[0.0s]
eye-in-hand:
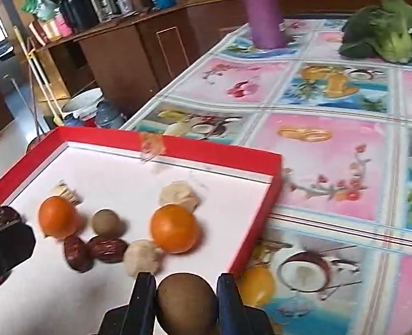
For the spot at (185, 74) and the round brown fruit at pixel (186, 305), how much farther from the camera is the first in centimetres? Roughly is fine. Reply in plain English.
Around 36 centimetres, I think.
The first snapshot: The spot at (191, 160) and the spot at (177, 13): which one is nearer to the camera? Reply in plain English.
Pretty sure it's the spot at (191, 160).
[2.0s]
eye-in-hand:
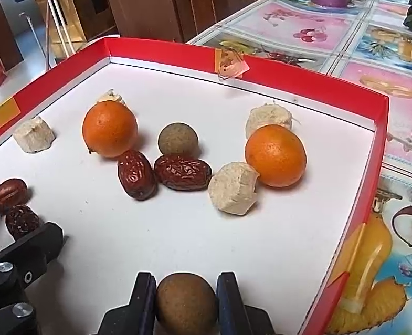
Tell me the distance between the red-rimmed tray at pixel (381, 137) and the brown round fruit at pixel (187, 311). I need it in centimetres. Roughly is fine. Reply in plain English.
Around 13 centimetres.
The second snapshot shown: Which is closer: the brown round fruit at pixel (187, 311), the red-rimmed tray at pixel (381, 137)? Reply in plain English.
The brown round fruit is closer.
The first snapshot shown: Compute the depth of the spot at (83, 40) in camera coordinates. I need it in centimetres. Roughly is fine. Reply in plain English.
155 centimetres, roughly.
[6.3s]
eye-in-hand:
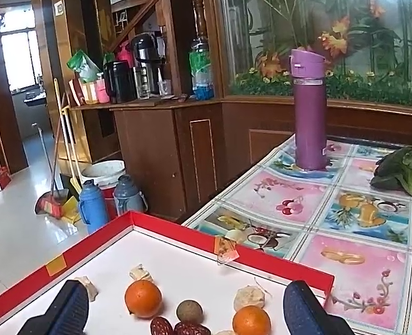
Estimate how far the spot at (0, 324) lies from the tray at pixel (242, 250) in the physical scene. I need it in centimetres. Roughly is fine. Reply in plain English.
Best guess: 27 centimetres.
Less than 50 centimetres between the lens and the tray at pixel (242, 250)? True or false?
true
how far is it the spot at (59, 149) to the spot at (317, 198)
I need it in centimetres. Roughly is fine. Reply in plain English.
That's roughly 214 centimetres.
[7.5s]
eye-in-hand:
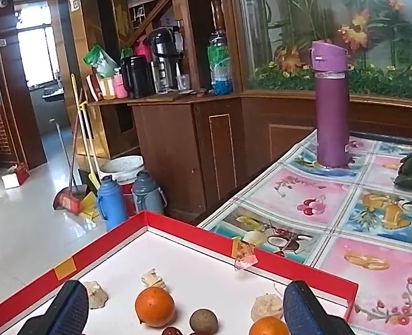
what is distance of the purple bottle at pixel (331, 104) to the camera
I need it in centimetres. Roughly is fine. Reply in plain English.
It's 53 centimetres away.
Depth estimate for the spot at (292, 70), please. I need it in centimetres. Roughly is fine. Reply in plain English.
Close to 142 centimetres.
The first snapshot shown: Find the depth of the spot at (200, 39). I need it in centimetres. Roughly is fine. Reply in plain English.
It's about 147 centimetres away.
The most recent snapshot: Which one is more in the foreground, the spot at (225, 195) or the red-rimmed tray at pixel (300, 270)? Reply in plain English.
The red-rimmed tray at pixel (300, 270) is the nearer one.
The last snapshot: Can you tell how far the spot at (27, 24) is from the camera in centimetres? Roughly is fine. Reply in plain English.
The depth is 445 centimetres.
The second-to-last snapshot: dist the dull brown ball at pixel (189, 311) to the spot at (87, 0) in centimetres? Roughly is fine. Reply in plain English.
Estimated: 225 centimetres.
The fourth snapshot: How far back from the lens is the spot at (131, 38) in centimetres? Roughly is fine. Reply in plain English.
I'd say 207 centimetres.
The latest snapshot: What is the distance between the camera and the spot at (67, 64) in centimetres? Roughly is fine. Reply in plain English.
The spot at (67, 64) sits about 205 centimetres away.
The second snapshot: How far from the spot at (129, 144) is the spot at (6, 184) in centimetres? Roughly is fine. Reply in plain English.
About 8 centimetres.
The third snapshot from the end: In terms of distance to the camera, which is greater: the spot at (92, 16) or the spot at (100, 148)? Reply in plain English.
The spot at (92, 16), by depth.
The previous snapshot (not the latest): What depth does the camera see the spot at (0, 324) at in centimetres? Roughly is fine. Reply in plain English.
It's 25 centimetres away.
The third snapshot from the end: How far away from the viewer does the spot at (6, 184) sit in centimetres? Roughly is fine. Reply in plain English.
About 17 centimetres from the camera.
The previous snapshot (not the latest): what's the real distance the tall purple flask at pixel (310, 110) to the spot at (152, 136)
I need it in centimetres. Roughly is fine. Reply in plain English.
Around 120 centimetres.
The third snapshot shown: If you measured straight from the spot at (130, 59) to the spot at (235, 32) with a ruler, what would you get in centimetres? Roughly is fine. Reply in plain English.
Looks like 70 centimetres.
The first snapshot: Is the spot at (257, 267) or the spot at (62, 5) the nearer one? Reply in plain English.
The spot at (257, 267) sits closer.
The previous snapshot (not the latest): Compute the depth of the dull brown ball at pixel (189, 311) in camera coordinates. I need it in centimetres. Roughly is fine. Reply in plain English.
About 26 centimetres from the camera.
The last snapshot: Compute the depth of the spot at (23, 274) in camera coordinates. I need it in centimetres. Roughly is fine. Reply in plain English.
Maybe 152 centimetres.
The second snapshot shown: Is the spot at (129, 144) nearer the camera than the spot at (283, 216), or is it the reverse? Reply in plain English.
That's the spot at (283, 216).
